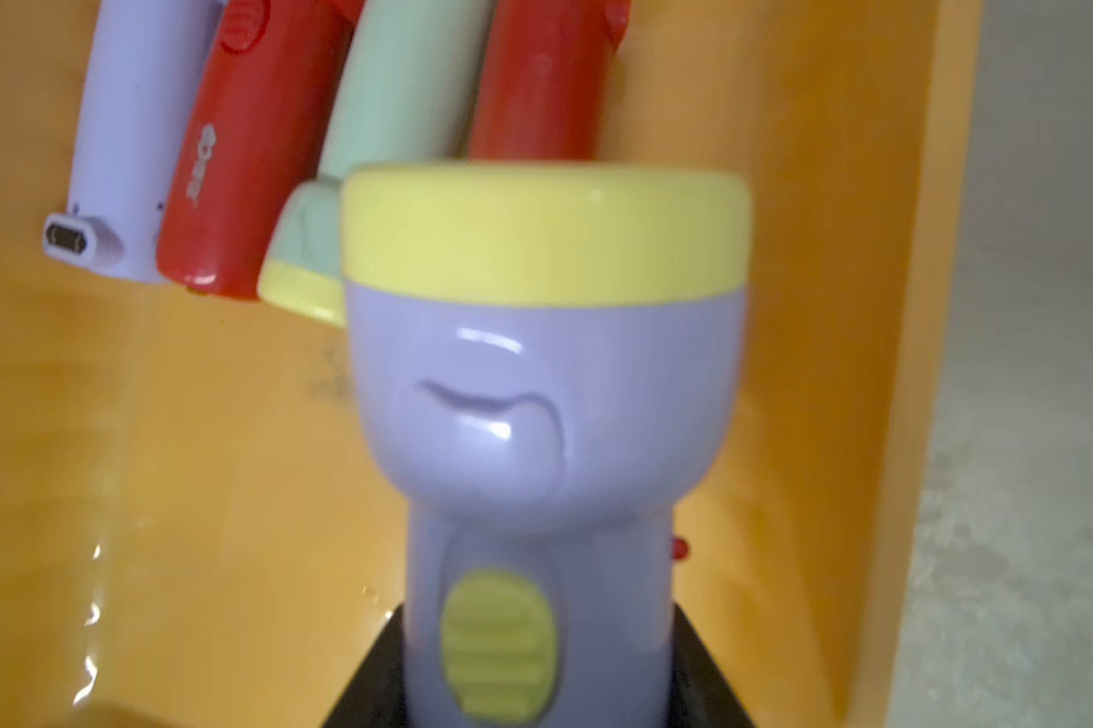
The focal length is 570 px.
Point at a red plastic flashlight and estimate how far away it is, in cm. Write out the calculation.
Location: (559, 22)
Endpoints: (486, 48), (607, 80)
Apparent size = √((607 − 486)² + (80 − 48)²) = 125 px
True size ≈ 3.4 cm
Distance = focal length × true size / apparent size = 570 × 3.4 / 125 = 15.5 cm
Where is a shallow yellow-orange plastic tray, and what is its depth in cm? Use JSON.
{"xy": [96, 591], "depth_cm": 21.1}
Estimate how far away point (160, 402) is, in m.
0.209
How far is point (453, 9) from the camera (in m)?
0.159
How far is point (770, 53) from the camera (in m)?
0.176
